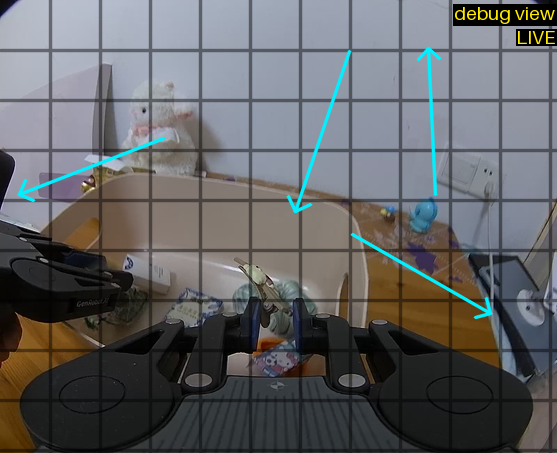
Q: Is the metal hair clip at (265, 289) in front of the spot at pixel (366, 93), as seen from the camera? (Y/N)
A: Y
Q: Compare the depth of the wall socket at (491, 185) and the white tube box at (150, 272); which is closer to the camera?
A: The white tube box, it seems.
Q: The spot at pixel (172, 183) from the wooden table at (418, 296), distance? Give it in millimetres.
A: My estimate is 349 millimeters.
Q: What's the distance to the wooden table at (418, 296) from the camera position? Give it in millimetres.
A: 320 millimeters from the camera.
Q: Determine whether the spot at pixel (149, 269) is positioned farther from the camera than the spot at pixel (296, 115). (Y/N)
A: N
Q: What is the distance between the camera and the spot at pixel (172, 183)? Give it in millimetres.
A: About 274 millimeters from the camera.
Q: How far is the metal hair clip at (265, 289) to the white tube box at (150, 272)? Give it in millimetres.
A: I'd say 192 millimeters.
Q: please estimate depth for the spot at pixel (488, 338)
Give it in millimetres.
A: It's about 259 millimeters away.
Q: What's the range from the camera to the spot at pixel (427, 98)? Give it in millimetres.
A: Somewhere near 368 millimeters.
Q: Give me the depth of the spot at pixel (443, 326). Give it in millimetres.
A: 279 millimeters from the camera.
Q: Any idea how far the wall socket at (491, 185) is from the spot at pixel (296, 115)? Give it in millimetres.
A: About 439 millimeters apart.
